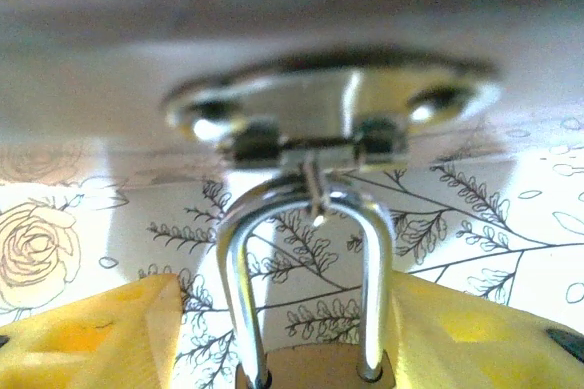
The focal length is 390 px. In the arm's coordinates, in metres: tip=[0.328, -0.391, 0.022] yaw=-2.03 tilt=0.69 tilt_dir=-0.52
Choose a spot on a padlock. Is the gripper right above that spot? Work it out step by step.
Padlock: at (309, 372)
Spot straight below the gripper: (274, 290)
Error right in the picture: about 0.008 m
Error up in the picture: about -0.017 m
Picture right, in the arm's axes = (cos(yaw), sin(yaw)) = (cos(-2.03), sin(-2.03)) = (-0.443, -0.896)
Picture up, in the arm's axes = (-sin(yaw), cos(yaw)) = (0.896, -0.443)
Move = error right * picture right + error up * picture up = 0.008 * (-0.443, -0.896) + (-0.017) * (0.896, -0.443) = (-0.019, 0.000) m
Goal = tip + move = (0.328, -0.391) + (-0.019, 0.000) = (0.309, -0.391) m
Length of the move = sqrt((-0.019)^2 + 0.000^2) = 0.019 m
Lined up (within 0.02 m)? 0.019 < 0.02, so yes
